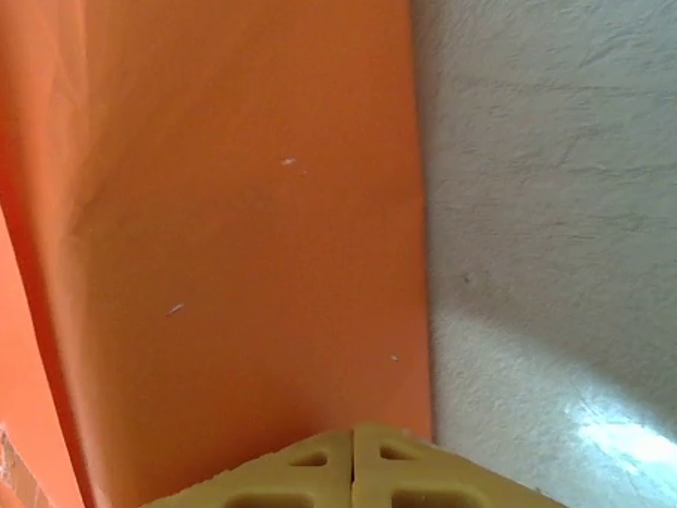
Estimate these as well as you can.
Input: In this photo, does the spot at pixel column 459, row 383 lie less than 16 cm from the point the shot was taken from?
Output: Yes.
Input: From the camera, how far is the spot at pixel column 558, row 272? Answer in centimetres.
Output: About 9.8 cm from the camera.
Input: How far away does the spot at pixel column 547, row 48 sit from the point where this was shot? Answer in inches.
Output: That's 3.5 in.
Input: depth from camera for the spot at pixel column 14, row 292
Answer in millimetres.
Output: Approximately 69 mm.
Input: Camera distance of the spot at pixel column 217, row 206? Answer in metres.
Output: Somewhere near 0.076 m.
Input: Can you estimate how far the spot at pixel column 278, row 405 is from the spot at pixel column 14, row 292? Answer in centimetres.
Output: Around 4.0 cm.
